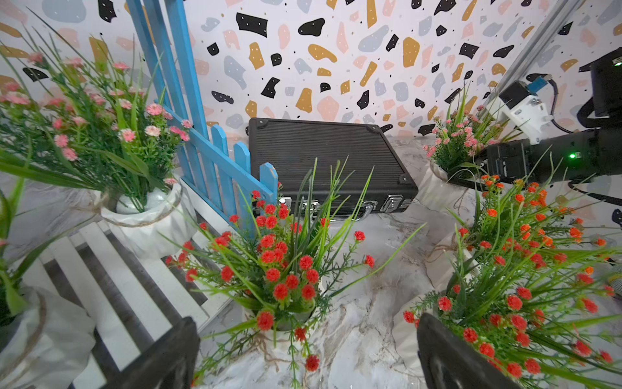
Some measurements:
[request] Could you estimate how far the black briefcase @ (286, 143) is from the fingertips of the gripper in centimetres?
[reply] 33.9 cm
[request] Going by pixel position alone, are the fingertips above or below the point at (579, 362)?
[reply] Above
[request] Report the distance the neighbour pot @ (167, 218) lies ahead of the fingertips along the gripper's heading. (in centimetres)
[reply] 14.9 cm
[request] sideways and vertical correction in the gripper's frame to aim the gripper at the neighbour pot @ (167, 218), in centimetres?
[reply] Left 15.8 cm / down 3.8 cm
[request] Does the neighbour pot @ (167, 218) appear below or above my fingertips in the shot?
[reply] Above
